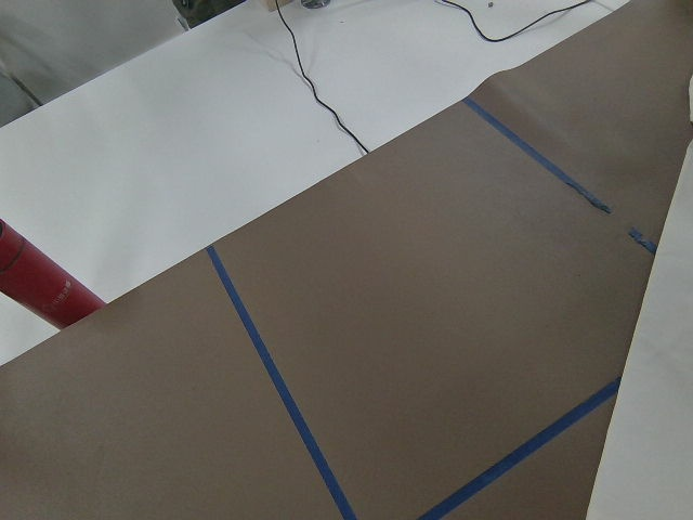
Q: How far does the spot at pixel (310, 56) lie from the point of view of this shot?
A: About 993 mm.
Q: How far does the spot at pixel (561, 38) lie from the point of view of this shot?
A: About 885 mm.
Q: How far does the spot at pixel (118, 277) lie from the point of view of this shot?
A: About 791 mm.
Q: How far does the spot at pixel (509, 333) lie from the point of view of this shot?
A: About 507 mm.
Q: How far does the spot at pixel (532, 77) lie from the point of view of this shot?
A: About 692 mm.
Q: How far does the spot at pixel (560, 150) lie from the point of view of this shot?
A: About 616 mm.
